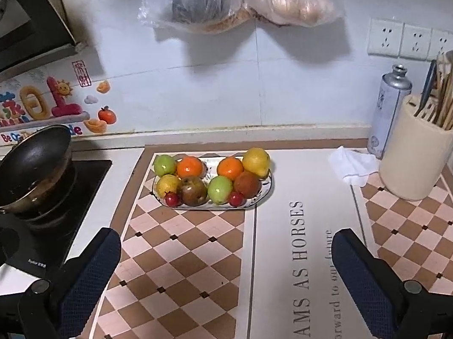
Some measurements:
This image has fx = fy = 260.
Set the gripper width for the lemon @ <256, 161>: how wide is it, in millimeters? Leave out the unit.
62

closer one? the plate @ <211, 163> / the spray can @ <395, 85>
spray can

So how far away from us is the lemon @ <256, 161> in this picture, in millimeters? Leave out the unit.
560

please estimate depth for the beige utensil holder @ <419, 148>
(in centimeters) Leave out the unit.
42.0

